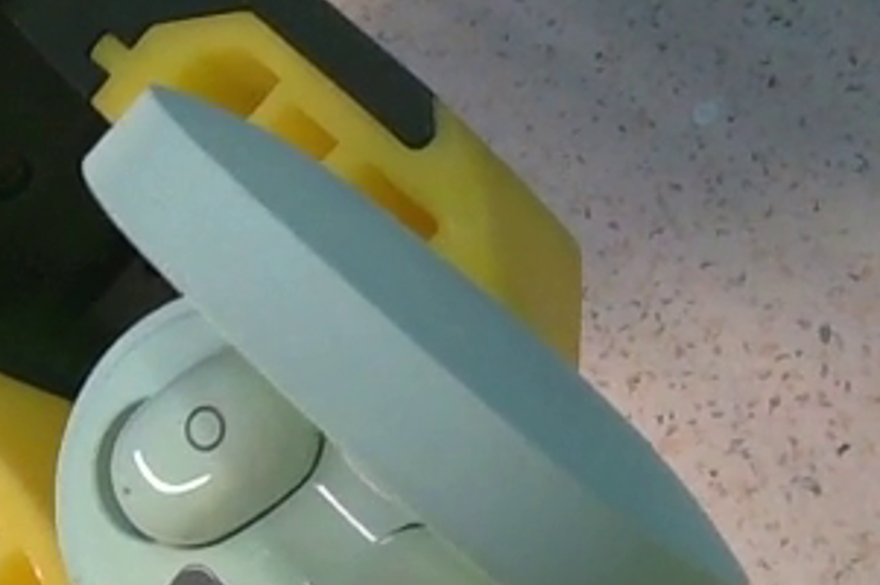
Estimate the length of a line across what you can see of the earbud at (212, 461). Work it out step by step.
True size ≈ 1.4 cm
Edges: (161, 393), (253, 515)
Size in the image = √((253 - 161)² + (515 - 393)²) = 153 px
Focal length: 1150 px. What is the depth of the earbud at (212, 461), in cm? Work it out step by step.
Distance = focal length · true size / size in the image = 1150 · 1.4 / 153 = 10.5 cm
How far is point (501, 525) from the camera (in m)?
0.07
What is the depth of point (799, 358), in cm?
29.3
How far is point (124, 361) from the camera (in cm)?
11.5
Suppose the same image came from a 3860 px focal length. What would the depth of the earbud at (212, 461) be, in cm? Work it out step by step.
Distance = focal length · true size / size in the image = 3860 · 1.4 / 153 = 35.3 cm
